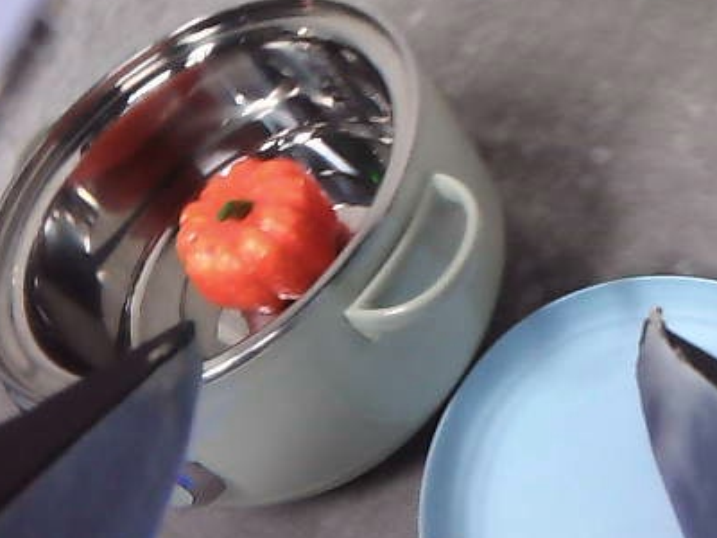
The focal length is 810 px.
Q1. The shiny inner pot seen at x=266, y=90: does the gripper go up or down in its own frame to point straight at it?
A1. It's down.

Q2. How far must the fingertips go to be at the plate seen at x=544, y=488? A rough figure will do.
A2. Something like 26 cm.

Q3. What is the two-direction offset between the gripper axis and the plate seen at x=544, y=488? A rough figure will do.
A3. It's 6 cm right and 19 cm down in the gripper's frame.

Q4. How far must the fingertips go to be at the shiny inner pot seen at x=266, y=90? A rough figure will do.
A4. Something like 35 cm.

